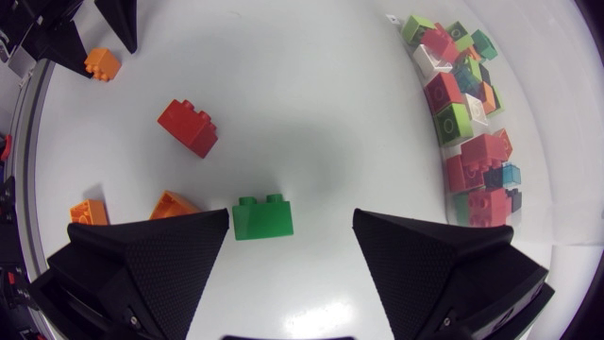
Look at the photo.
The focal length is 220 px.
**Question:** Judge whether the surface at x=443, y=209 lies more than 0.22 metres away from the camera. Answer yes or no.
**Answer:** no

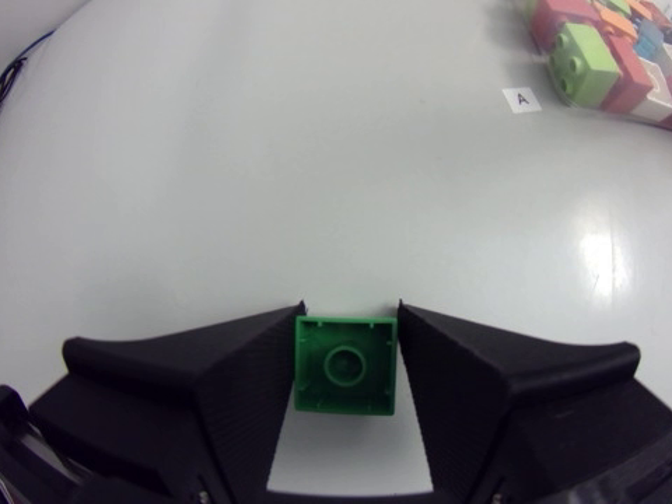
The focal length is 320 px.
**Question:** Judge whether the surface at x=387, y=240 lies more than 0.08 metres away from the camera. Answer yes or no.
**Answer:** yes

